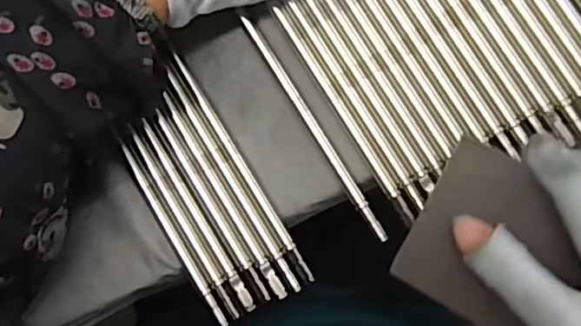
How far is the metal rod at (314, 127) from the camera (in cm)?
27.0
